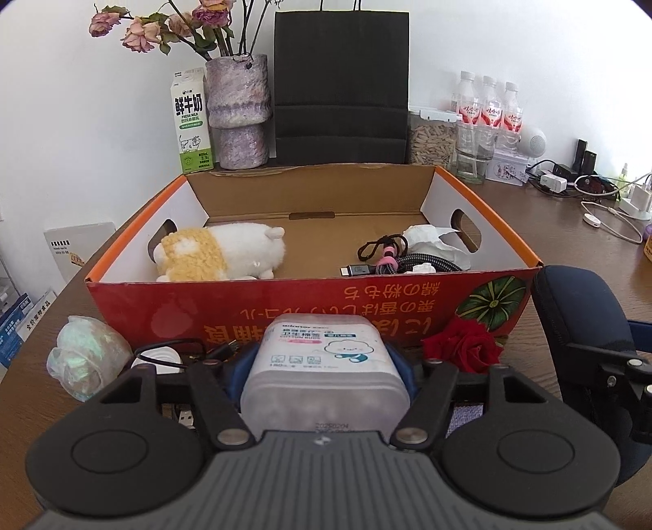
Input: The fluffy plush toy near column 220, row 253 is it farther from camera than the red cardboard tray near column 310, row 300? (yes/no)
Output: Yes.
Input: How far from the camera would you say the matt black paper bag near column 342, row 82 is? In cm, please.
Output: 49.9 centimeters.
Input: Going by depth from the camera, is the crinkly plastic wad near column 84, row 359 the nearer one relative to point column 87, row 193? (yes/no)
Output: Yes.
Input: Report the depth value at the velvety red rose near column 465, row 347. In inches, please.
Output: 6.7 inches.
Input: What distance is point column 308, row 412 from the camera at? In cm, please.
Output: 9.2 centimeters.
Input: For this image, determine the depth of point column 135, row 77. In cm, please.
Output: 55.4 centimeters.
